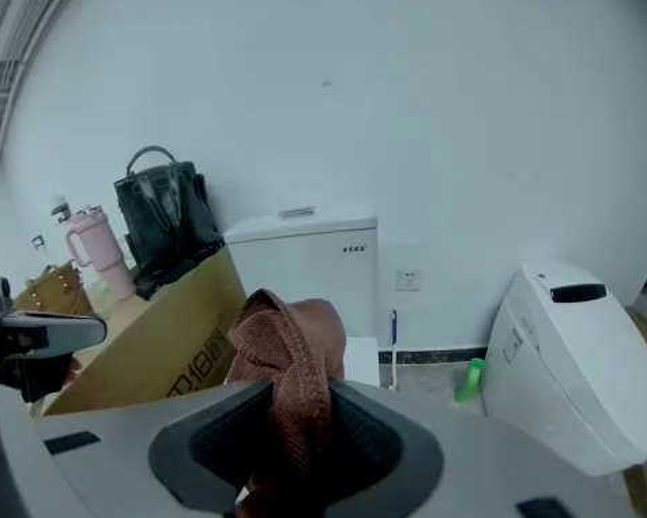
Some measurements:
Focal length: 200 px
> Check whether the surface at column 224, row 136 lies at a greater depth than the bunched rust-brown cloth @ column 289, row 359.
yep
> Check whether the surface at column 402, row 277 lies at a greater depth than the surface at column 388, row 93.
yep
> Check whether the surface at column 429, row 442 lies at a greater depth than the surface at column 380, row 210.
nope
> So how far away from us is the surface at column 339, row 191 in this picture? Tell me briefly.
The surface at column 339, row 191 has a depth from the camera of 58.6 centimeters.
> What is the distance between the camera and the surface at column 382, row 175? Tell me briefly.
The z-distance from the camera to the surface at column 382, row 175 is 55.2 centimeters.
